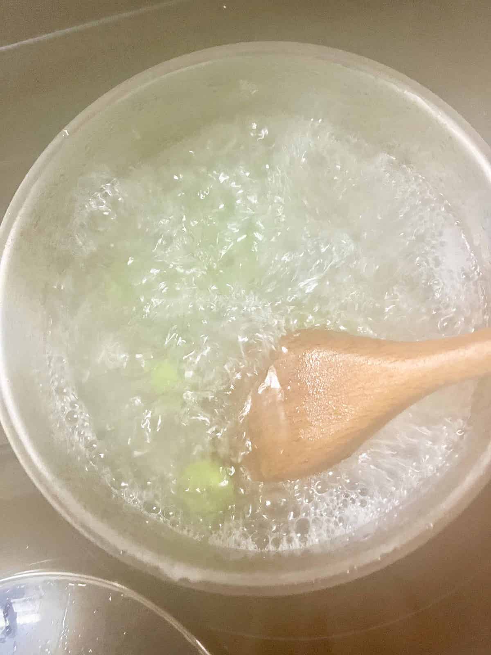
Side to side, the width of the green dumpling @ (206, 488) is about 0.9 inches.
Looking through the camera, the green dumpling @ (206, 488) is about 14.1 inches away.
